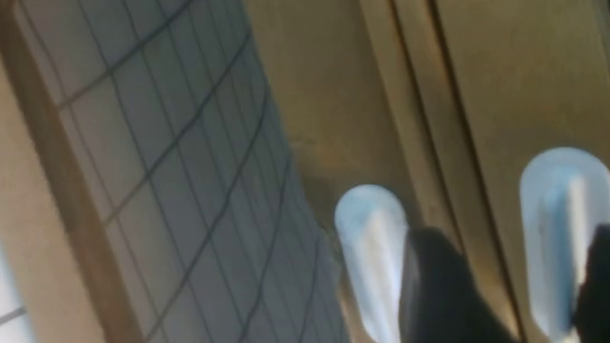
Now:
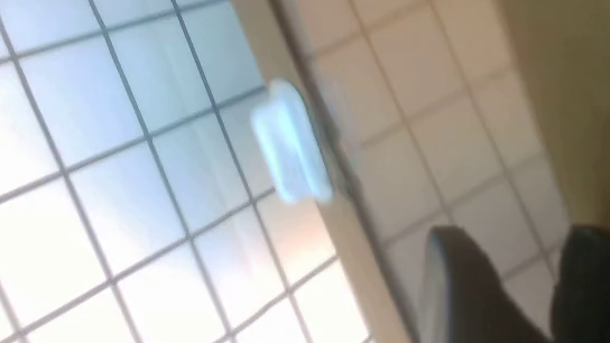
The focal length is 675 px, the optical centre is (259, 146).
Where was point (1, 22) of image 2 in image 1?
out of view
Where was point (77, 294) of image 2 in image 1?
out of view
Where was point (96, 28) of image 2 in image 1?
out of view
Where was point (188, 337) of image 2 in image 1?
out of view
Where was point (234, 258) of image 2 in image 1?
out of view
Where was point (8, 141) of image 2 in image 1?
out of view
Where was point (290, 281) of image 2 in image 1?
out of view
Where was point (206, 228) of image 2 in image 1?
out of view
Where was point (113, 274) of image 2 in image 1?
out of view
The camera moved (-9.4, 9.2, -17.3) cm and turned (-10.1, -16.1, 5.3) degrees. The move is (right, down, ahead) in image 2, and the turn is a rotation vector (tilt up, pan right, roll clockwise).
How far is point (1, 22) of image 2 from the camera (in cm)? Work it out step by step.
Match in image 1: out of view, so can't triangulate
Depth ~ 26.3 cm
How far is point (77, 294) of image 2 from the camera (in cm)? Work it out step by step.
Match in image 1: out of view, so can't triangulate
Depth ~ 26.6 cm
